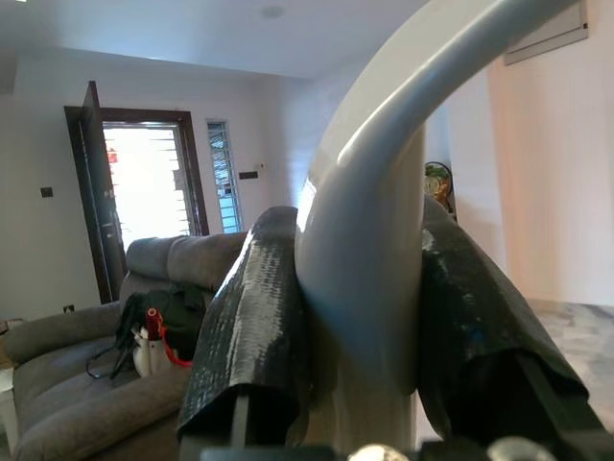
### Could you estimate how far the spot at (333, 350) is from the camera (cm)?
Approx. 6.8 cm.

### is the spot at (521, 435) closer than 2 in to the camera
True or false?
False.

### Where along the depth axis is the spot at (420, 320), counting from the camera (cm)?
Approx. 6.6 cm.

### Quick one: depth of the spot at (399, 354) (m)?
Approx. 0.067 m.

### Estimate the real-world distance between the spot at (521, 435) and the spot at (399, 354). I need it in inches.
Approx. 1.5 in.

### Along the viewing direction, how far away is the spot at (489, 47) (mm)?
Approx. 86 mm.

